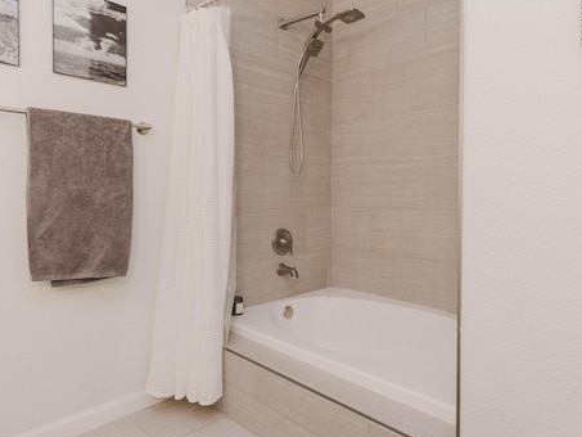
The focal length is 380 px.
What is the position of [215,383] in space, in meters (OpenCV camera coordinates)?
(-0.30, 0.68, 1.62)

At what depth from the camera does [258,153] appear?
2080 mm

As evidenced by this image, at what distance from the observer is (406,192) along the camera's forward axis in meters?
2.00

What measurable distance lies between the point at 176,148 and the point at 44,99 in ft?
1.60

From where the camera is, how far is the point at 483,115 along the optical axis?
780mm

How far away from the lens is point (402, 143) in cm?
200

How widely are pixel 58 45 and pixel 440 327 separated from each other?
2010mm

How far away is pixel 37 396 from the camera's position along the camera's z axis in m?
1.54

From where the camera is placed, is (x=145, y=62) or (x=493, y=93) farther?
(x=145, y=62)

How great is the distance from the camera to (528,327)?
74 cm

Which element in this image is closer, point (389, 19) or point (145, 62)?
point (145, 62)

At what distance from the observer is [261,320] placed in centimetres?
188

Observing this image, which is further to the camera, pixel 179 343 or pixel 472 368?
pixel 179 343

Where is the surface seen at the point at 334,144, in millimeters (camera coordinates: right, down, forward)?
(291, -479, 2384)

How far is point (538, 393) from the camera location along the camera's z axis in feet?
2.38

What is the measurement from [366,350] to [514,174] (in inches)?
60.5

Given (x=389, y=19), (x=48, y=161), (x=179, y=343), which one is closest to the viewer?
(x=48, y=161)

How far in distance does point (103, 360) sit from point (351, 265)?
135cm

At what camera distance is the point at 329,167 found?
2.40m

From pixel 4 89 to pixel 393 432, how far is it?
5.53ft

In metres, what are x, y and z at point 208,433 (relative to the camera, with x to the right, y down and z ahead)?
(-0.32, 0.86, 1.59)

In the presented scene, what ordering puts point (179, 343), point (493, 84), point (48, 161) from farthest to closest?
point (179, 343) → point (48, 161) → point (493, 84)

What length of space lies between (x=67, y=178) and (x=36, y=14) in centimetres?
60
